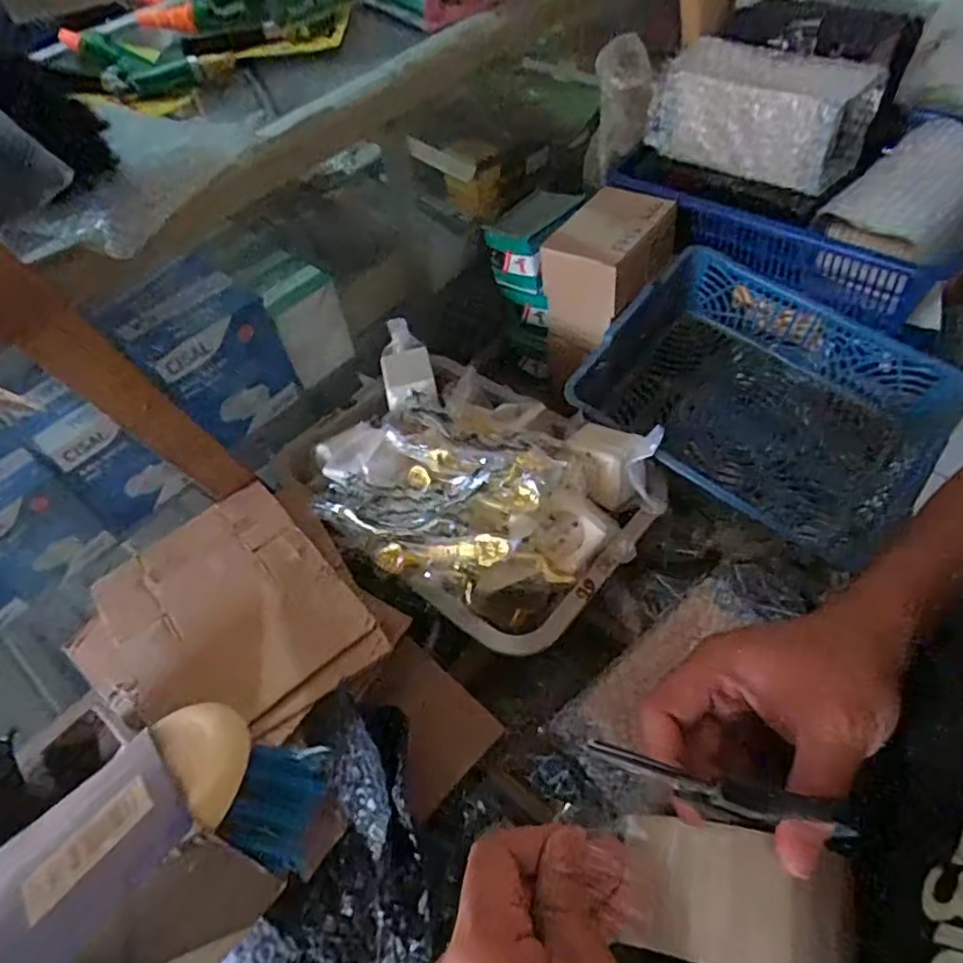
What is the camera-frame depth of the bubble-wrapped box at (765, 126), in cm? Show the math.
Edges: (656, 83), (866, 136)
True span across the view ≈ 20.4 cm
Span in pixels = √((866 − 656)² + (136 − 83)²) = 217 px
Focal length ≈ 650 px
Depth = focal length × true span ÷ span in pixels = 650 × 20.4 ÷ 217 = 61.1 cm
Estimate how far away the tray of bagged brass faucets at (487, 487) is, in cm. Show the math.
Edges: (388, 333), (666, 503)
True span across the view ≈ 29.2 cm
Span in pixels = √((666 − 388)² + (503 − 333)²) = 326 px
Depth = focal length × true span ÷ span in pixels = 650 × 29.2 ÷ 326 = 58.2 cm
